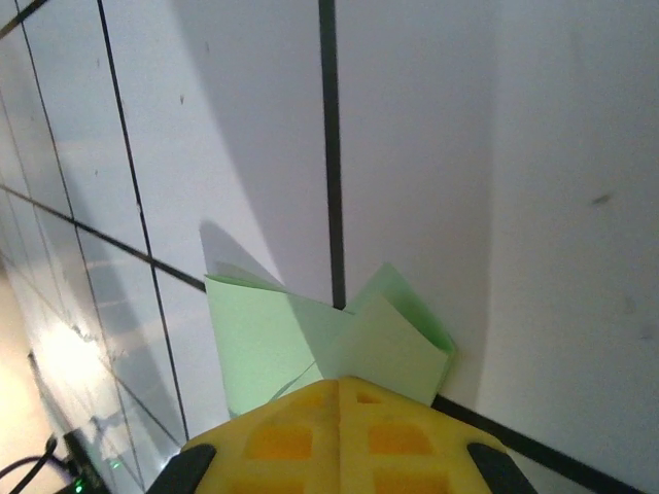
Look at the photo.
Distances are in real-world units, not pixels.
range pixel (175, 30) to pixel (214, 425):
137 millimeters
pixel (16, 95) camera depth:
237 millimeters
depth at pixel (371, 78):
66 millimeters
